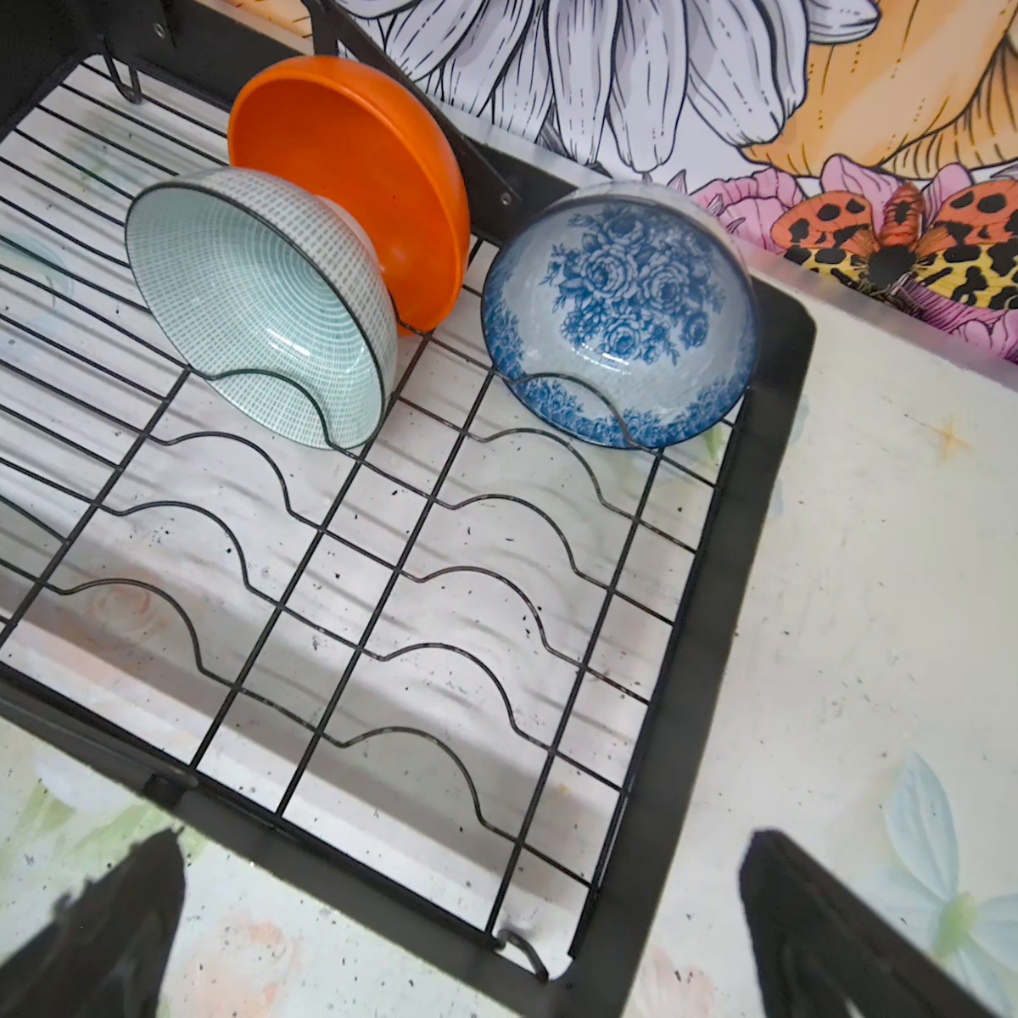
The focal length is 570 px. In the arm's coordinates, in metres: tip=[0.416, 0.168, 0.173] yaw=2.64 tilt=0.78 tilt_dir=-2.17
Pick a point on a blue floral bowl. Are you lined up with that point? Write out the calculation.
Blue floral bowl: pixel (619, 309)
Going straight down, the gripper lands at: (424, 787)
Offset right in the image ≈ 0.092 m
Offset up in the image ≈ 0.207 m
Image right, in the arm's axes = (cos(yaw), sin(yaw)) = (cos(2.64), sin(2.64)) = (-0.877, 0.481)
Image up, in the arm's axes = (-sin(yaw), cos(yaw)) = (-0.481, -0.877)
Move = offset right × image right + offset up × image up = 0.092 × (-0.877, 0.481) + 0.207 × (-0.481, -0.877) = (-0.180, -0.137) m
Target = tip + move = (0.416, 0.168) + (-0.180, -0.137) = (0.236, 0.031) m
Distance to move = √((-0.180)² + (-0.137)²) = 0.226 m
Lined up (within 0.02 m)? 0.226 ≥ 0.02, so no
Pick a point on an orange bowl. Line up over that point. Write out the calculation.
Orange bowl: pixel (325, 125)
Going straight down, the gripper lands at: (424, 787)
Offset right in the image ≈ -0.046 m
Offset up in the image ≈ 0.240 m
Image right, in the arm's axes = (cos(yaw), sin(yaw)) = (cos(2.64), sin(2.64)) = (-0.877, 0.481)
Image up, in the arm's axes = (-sin(yaw), cos(yaw)) = (-0.481, -0.877)
Move = offset right × image right + offset up × image up = -0.046 × (-0.877, 0.481) + 0.240 × (-0.481, -0.877) = (-0.075, -0.233) m
Target = tip + move = (0.416, 0.168) + (-0.075, -0.233) = (0.341, -0.065) m
Distance to move = √((-0.075)² + (-0.233)²) = 0.245 m
Lined up before moving (within 0.02 m)? 0.245 ≥ 0.02, so no
